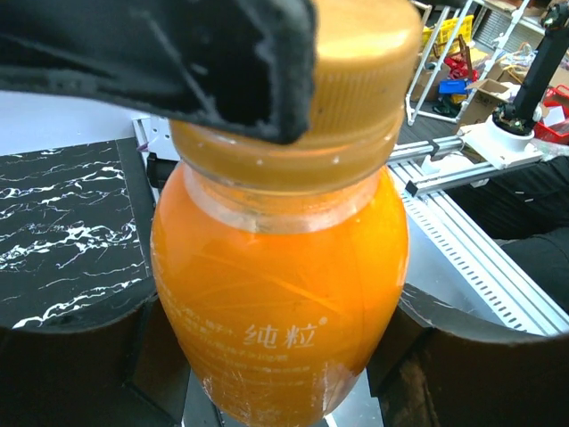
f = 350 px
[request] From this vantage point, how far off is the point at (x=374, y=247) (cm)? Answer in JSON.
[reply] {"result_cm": 7.2}
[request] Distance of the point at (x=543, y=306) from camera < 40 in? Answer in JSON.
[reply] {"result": true}
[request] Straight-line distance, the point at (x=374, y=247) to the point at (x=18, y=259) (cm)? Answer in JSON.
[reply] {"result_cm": 63.3}
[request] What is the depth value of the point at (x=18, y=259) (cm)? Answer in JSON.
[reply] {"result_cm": 53.2}
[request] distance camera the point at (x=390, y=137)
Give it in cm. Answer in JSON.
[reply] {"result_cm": 5.9}
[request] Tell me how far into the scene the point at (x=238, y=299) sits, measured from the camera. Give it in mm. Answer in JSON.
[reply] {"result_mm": 68}
